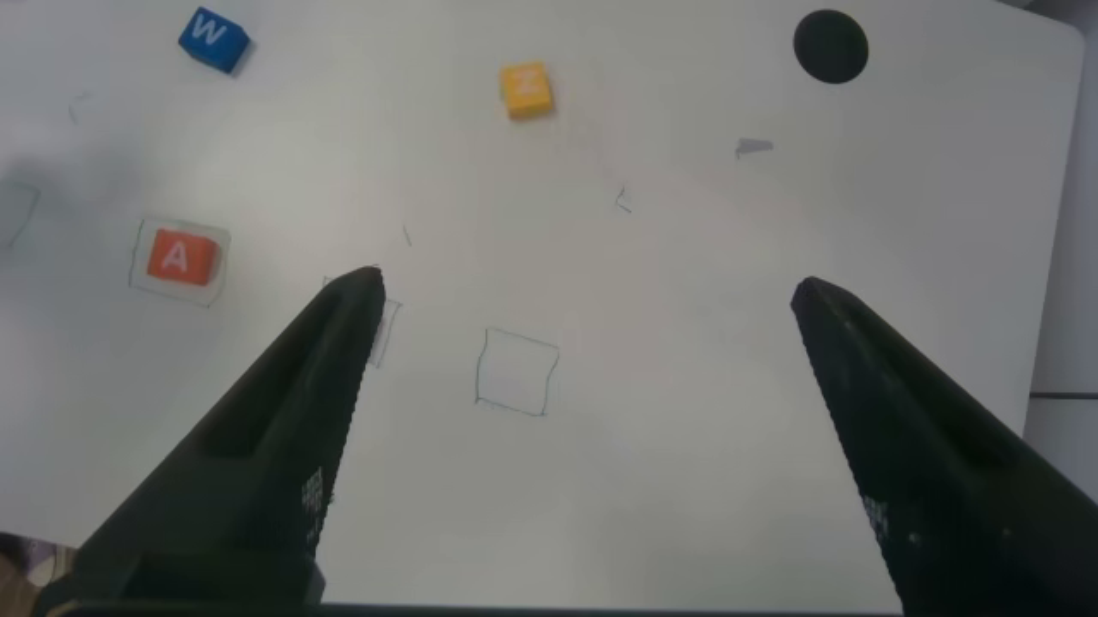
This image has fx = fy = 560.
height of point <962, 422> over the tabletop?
~293mm
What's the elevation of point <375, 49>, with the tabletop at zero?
~0mm
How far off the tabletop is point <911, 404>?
~289mm
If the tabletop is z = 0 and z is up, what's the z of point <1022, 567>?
~308mm
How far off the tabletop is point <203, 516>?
~290mm
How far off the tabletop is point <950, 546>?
~297mm
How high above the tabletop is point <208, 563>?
~294mm
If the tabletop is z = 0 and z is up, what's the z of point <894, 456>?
~286mm
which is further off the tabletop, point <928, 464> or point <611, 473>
Point <928, 464>
